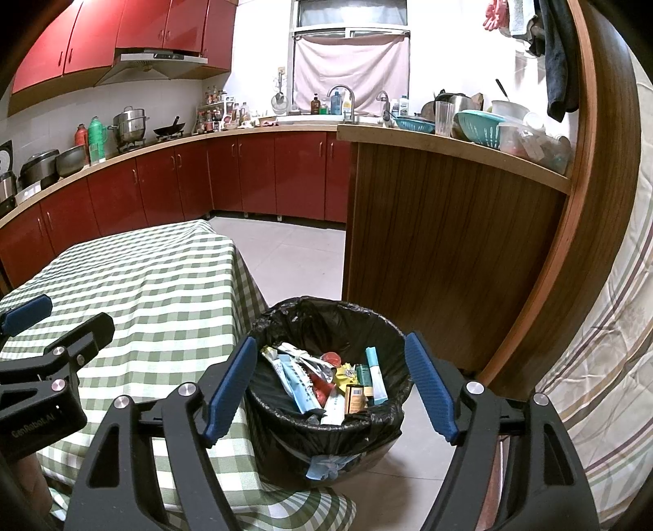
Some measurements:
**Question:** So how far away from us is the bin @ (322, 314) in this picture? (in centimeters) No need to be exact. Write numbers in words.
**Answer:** Thirty-nine centimetres

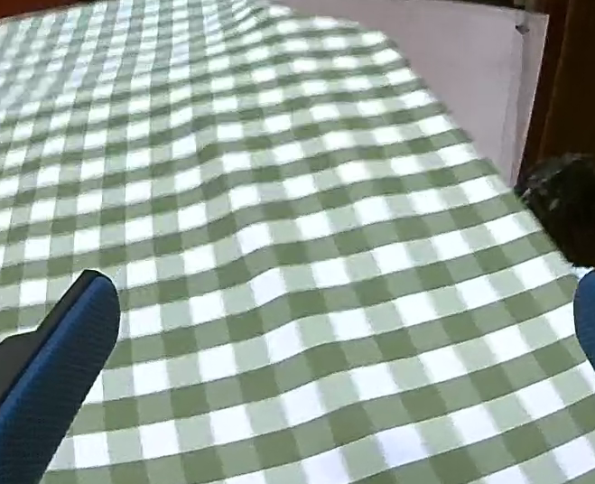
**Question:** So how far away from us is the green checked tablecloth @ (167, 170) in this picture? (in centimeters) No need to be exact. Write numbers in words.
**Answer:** Thirty centimetres

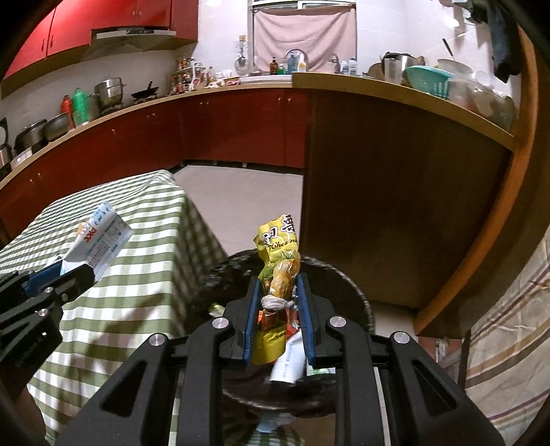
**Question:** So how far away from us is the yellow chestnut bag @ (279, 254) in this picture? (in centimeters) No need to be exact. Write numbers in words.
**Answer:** Twelve centimetres

